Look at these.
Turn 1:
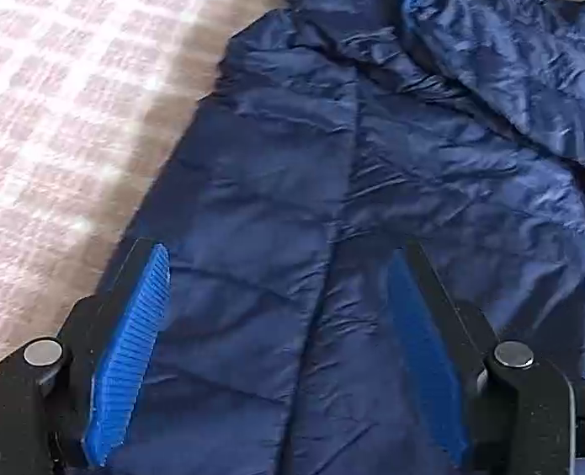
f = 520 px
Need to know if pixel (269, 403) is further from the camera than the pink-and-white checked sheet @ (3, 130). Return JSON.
{"answer": false}
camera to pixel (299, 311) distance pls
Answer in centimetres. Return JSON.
{"answer_cm": 25.4}
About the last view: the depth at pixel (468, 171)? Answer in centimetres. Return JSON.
{"answer_cm": 33.1}
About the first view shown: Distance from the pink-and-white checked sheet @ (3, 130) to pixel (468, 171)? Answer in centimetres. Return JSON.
{"answer_cm": 29.3}
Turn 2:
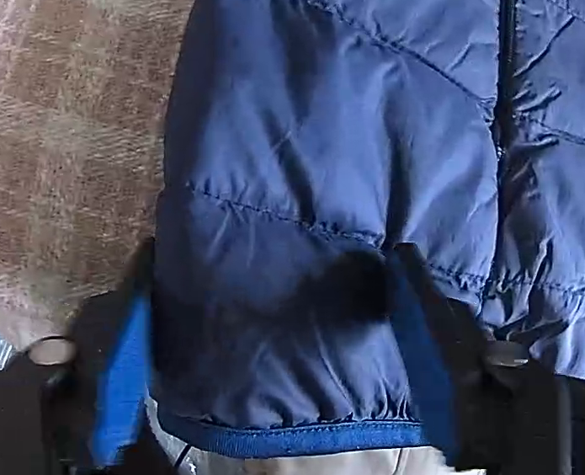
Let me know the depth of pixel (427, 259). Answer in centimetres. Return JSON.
{"answer_cm": 13.0}
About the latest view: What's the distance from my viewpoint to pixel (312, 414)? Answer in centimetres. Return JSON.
{"answer_cm": 11.0}
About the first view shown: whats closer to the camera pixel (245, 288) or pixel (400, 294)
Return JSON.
{"answer": "pixel (400, 294)"}
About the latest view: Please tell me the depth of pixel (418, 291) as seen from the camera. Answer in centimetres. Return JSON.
{"answer_cm": 9.8}
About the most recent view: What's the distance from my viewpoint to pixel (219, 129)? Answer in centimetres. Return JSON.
{"answer_cm": 10.9}
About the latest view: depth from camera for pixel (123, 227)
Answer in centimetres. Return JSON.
{"answer_cm": 12.3}
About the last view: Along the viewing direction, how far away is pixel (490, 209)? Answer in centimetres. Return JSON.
{"answer_cm": 14.0}
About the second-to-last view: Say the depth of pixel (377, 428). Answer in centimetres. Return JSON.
{"answer_cm": 23.3}
